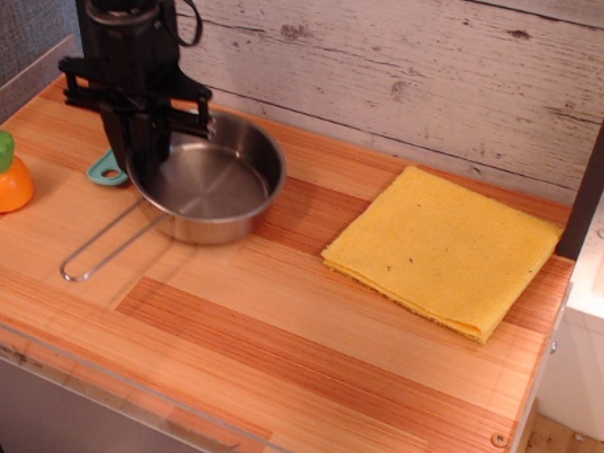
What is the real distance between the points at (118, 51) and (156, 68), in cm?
2.7
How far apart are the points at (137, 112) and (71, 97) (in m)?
0.052
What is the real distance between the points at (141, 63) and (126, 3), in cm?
3.5
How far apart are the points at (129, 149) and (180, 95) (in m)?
0.065
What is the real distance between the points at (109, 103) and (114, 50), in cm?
3.7
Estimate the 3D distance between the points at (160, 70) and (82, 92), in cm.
5.6
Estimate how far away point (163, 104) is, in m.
0.474
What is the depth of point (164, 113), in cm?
47.3
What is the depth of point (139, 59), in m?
0.449
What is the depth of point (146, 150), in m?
0.486
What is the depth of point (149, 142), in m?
0.480
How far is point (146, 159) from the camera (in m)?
0.491
